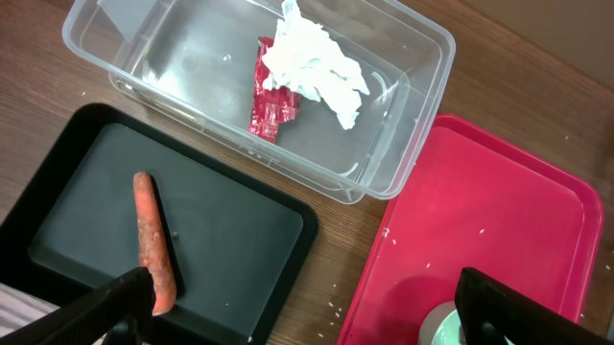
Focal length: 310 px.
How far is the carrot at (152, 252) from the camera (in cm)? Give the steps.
Physical size ≈ 14.2 cm
Edge pixels: (134, 175), (166, 311)
Size in the image = √((166 - 134)² + (311 - 175)²) = 140 px
Distance = focal length · physical size / size in the image = 310 · 14.2 / 140 = 31.4 cm
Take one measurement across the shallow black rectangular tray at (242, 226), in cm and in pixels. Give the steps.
Physical size ≈ 27.6 cm
Edge pixels: (31, 182), (282, 304)
Size in the image = √((282 - 31)² + (304 - 182)²) = 279 px
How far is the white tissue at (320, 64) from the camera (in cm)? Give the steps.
Physical size ≈ 12.4 cm
Edge pixels: (274, 41), (368, 88)
Size in the image = √((368 - 274)² + (88 - 41)²) = 105 px
Distance = focal length · physical size / size in the image = 310 · 12.4 / 105 = 36.6 cm
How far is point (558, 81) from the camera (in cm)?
45.5
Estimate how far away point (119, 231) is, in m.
0.332
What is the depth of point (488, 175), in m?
0.415
